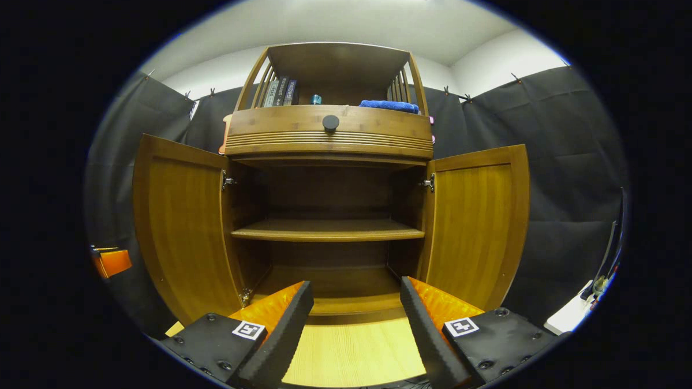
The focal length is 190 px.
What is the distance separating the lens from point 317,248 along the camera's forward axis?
2.802ft

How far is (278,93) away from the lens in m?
0.60

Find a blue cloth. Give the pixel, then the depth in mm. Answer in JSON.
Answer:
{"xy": [389, 105], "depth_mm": 506}

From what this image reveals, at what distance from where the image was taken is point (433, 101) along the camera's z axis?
109.6 centimetres

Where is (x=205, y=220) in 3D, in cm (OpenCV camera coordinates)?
(-32.4, 6.3, 33.1)

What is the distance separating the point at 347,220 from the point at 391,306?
419 millimetres

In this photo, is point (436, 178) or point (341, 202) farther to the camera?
point (341, 202)

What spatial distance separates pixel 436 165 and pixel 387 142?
153 millimetres

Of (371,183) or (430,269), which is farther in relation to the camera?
(371,183)

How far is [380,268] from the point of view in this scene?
86.9 centimetres

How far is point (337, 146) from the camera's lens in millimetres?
450

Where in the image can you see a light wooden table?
(352, 355)

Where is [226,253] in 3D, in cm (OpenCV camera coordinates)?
(-32.6, 17.5, 39.9)

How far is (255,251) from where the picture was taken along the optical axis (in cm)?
61.0

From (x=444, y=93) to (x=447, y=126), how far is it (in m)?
0.36

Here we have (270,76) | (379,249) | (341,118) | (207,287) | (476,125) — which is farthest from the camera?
(476,125)

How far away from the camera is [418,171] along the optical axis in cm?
56.6

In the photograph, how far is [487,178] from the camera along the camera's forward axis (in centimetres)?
29.4

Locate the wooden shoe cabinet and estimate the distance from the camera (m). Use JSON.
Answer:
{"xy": [329, 135], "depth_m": 0.450}

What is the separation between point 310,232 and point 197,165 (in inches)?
14.47
